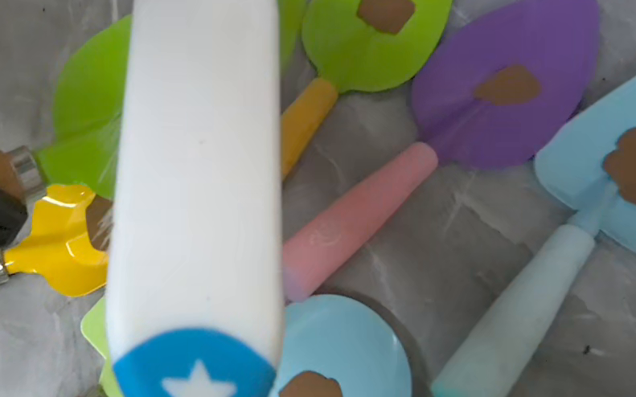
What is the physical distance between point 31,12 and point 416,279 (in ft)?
0.89

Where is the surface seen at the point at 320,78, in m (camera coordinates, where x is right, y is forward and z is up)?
(-0.002, 0.305, 0.060)

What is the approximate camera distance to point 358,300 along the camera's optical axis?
0.28 metres

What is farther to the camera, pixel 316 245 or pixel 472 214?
pixel 472 214

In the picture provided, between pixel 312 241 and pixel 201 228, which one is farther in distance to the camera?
pixel 312 241

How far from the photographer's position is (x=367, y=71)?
12.51 inches

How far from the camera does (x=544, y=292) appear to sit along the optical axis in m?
0.27

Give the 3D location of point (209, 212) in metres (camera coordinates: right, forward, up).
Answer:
(-0.019, 0.092, -0.002)

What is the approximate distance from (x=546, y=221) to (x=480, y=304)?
2.07 inches

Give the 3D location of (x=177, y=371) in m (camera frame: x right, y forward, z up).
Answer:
(-0.022, 0.081, -0.025)

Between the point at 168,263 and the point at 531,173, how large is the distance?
260 mm

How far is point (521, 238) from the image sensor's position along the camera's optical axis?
0.989 ft

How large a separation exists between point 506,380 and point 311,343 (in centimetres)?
8.1

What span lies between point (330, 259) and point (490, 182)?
102 millimetres

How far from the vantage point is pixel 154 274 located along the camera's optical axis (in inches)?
3.37

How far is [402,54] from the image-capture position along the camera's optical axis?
0.32 metres

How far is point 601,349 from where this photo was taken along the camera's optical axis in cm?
28.9

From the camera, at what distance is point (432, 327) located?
0.927ft

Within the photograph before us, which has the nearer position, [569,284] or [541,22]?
[569,284]

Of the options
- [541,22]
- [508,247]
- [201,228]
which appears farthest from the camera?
[541,22]

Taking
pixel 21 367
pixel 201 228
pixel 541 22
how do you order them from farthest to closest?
1. pixel 541 22
2. pixel 21 367
3. pixel 201 228

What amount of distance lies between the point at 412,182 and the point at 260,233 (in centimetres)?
20.0

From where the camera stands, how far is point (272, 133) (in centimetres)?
10.3
